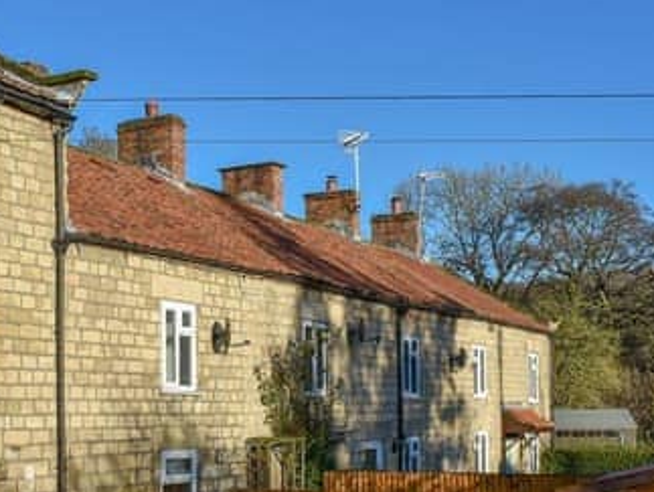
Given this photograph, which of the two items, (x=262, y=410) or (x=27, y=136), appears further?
(x=262, y=410)

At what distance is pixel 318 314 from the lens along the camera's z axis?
897 inches

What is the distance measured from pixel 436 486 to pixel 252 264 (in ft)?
17.2

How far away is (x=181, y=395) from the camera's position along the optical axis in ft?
58.3

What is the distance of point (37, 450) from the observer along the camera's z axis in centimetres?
1434

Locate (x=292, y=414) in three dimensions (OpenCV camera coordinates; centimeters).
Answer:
(-66, 326, 2093)

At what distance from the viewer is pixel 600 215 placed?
53.9 m

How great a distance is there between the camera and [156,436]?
1702 cm

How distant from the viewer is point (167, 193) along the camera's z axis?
22.2 m

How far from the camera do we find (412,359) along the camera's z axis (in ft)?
92.2

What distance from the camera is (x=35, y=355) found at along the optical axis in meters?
14.5

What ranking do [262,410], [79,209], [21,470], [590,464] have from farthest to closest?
[590,464], [262,410], [79,209], [21,470]

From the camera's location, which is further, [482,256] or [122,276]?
[482,256]

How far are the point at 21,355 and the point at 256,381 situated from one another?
6533mm

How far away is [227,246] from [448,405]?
11.8 metres

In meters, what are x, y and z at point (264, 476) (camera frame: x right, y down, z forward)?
(-1.16, 4.30, 19.97)

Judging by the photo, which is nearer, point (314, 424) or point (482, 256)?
point (314, 424)

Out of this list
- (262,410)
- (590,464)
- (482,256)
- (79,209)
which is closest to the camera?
(79,209)

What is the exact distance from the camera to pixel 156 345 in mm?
17192

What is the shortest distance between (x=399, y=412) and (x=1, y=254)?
14534 millimetres

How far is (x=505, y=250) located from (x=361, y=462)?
31.3m

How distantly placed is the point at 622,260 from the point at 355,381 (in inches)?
1309

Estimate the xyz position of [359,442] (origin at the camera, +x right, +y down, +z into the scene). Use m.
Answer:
(0.73, 4.42, 24.38)
